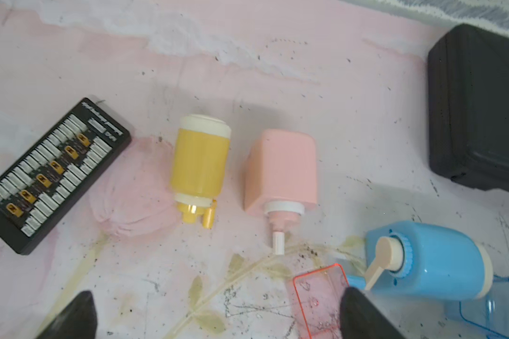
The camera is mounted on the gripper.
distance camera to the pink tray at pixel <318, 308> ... 30.6 centimeters.
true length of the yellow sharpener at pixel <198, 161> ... 8.8 centimeters.
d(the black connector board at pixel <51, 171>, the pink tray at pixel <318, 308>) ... 28.8 centimeters.
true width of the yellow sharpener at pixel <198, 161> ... 4.5 centimeters.
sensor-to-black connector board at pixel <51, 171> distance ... 31.2 centimeters.
